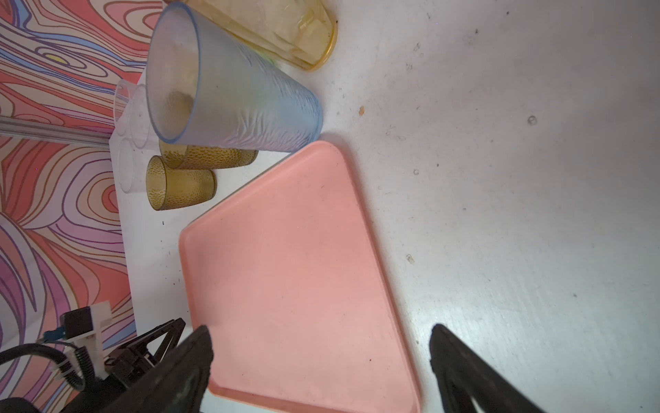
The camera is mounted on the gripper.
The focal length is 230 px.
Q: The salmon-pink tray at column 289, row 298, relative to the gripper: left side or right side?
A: left
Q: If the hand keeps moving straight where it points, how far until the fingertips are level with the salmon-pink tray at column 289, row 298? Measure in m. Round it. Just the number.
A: 0.15
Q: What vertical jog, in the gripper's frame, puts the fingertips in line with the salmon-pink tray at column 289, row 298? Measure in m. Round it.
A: down: 0.14
